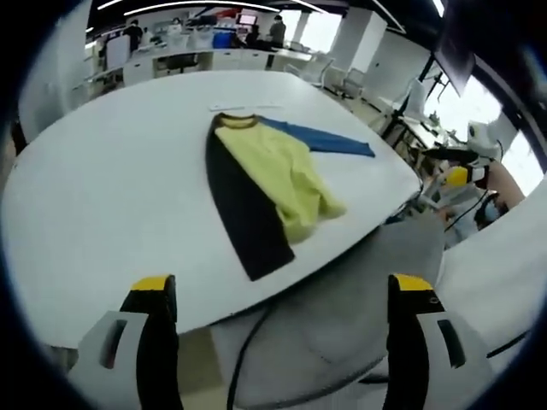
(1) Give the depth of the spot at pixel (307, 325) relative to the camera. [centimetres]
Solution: Measured from the camera, the spot at pixel (307, 325) is 24 centimetres away.
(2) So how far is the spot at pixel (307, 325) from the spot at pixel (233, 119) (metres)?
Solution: As the crow flies, the spot at pixel (307, 325) to the spot at pixel (233, 119) is 0.56 metres.
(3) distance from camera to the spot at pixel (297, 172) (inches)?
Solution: The depth of the spot at pixel (297, 172) is 15 inches.
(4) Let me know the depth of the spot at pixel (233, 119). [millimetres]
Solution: The range from the camera to the spot at pixel (233, 119) is 512 millimetres.
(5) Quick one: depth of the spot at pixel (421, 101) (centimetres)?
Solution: Looking through the camera, the spot at pixel (421, 101) is about 65 centimetres away.
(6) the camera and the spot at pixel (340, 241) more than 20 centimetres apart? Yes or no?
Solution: Yes.
